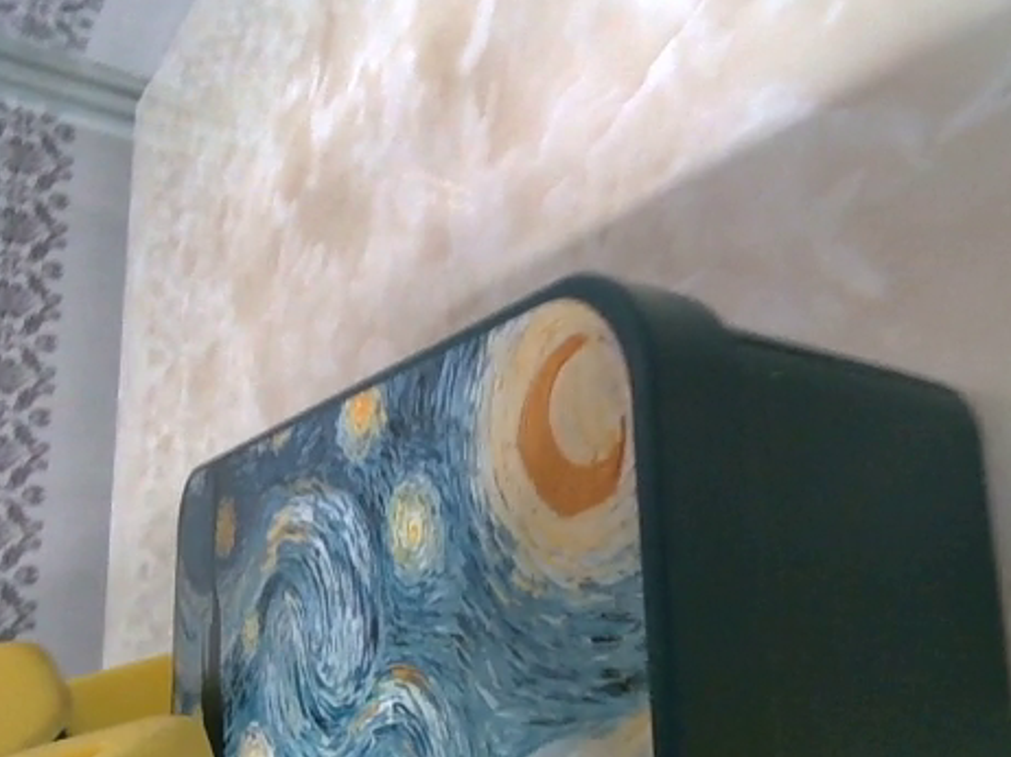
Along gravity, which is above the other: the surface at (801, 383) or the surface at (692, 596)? the surface at (692, 596)
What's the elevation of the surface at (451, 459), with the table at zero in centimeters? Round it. 8cm
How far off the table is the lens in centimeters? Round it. 13cm
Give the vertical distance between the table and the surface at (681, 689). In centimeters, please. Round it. 7cm
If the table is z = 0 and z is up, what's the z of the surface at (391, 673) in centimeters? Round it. 8cm
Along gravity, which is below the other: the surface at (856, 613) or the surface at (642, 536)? the surface at (856, 613)
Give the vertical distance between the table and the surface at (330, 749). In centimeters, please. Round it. 7cm
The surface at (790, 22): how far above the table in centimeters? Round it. 0cm
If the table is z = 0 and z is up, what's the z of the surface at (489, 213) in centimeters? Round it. 0cm
